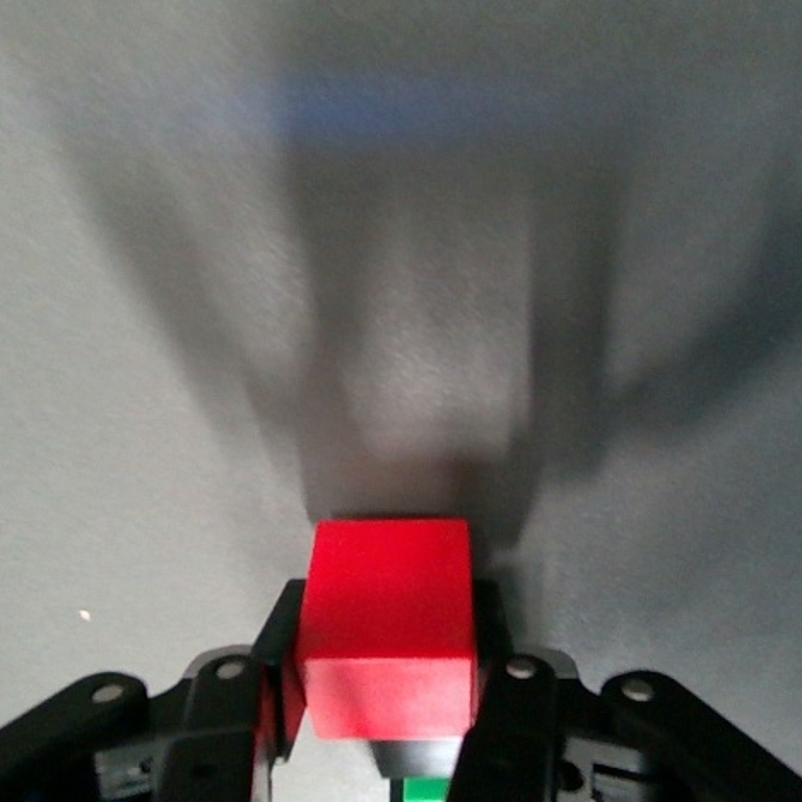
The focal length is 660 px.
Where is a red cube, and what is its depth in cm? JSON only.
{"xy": [385, 643], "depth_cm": 12.4}
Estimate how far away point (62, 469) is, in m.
0.150
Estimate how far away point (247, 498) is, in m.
0.154
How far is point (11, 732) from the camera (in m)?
0.099
